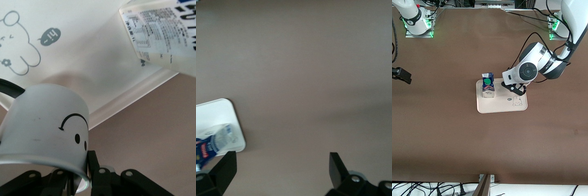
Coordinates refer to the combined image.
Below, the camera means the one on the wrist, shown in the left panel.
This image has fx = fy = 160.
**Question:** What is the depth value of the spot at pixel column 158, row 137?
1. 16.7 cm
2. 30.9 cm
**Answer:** 2. 30.9 cm

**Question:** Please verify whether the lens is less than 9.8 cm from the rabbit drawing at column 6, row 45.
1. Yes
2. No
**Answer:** 2. No

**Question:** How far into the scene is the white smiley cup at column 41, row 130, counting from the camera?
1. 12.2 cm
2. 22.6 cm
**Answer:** 1. 12.2 cm

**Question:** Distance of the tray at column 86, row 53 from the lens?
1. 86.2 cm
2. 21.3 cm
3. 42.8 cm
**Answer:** 2. 21.3 cm

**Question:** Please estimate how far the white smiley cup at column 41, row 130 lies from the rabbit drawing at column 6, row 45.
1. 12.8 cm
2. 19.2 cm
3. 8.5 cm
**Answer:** 1. 12.8 cm

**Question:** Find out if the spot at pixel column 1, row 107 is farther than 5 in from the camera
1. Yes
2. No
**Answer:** 1. Yes

